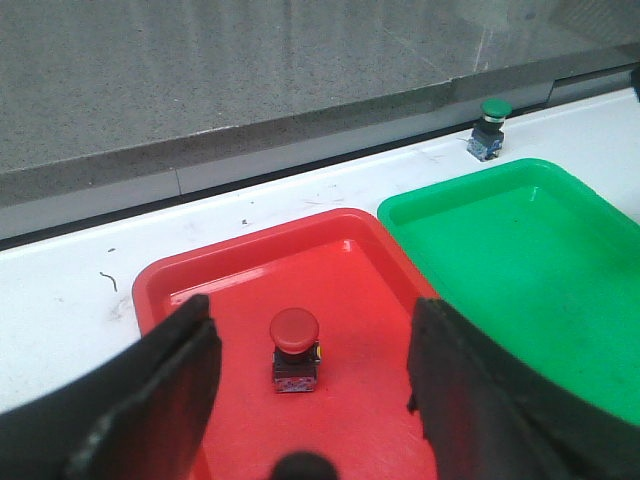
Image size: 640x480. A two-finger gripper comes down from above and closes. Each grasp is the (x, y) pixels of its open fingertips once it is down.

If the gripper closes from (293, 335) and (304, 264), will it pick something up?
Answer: No

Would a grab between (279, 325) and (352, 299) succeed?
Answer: No

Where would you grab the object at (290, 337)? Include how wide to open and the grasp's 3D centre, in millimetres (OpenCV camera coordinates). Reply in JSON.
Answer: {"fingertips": [[259, 348], [332, 349]], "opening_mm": 59, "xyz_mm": [-20, 106, 397]}

